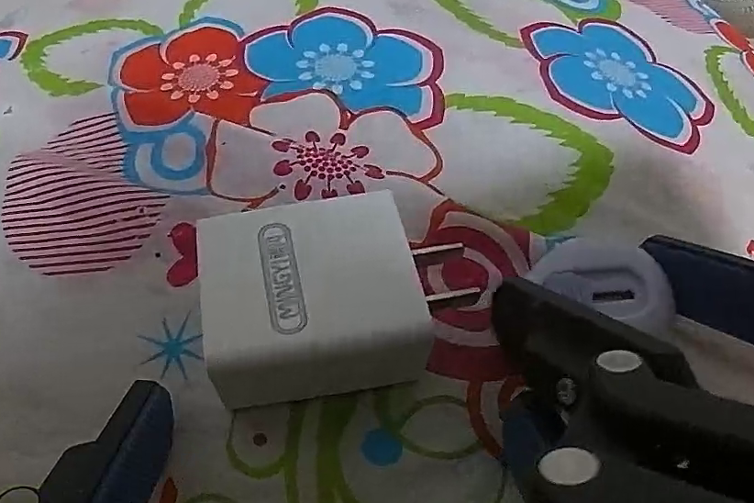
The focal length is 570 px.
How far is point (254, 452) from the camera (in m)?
0.12
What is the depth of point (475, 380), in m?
0.12
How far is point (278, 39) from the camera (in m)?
0.20
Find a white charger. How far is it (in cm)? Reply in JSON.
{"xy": [315, 304], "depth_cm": 11.0}
